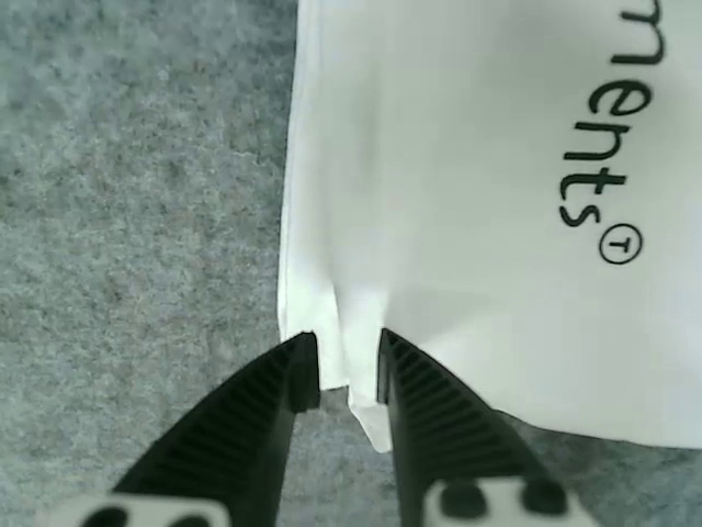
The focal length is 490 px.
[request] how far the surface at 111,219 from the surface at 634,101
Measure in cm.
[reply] 14.0 cm
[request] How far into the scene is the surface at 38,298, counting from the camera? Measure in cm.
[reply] 15.0 cm
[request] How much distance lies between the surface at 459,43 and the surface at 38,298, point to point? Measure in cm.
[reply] 13.9 cm
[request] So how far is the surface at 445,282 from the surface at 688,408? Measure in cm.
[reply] 9.9 cm
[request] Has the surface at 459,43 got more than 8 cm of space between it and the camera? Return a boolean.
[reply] true
